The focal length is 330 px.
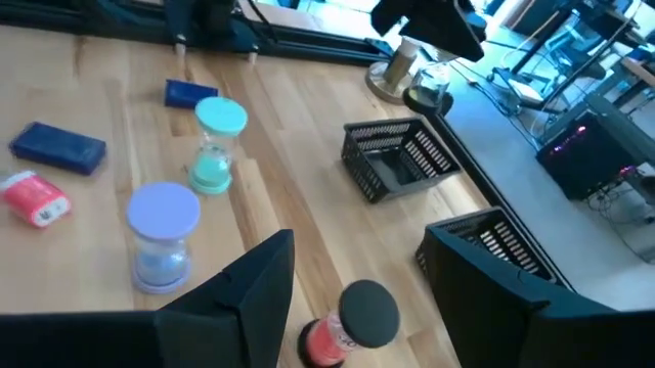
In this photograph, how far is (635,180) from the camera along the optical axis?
249.4 centimetres

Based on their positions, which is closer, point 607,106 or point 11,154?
point 11,154

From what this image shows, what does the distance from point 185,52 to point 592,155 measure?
2.960 metres

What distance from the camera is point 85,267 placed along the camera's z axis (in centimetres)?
26.6

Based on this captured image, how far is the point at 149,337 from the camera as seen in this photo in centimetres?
3.5

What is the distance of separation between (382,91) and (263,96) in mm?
231

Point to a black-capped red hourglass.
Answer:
[346, 322]

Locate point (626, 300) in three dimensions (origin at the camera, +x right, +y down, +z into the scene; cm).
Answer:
(182.8, 73.4, 204.6)

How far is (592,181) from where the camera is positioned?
249.8 centimetres

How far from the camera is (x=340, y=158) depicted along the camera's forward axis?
1.542ft

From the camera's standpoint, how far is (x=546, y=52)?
3507mm

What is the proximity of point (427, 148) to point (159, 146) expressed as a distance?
0.367 metres

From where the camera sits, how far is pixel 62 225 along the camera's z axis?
27.8 cm

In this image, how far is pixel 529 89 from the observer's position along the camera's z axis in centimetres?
336.7

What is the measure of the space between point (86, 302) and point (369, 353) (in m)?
0.245

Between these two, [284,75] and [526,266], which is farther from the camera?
[284,75]

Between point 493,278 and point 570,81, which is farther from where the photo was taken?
point 570,81

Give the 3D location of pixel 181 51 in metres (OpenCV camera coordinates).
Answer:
(-0.217, -0.187, 0.465)
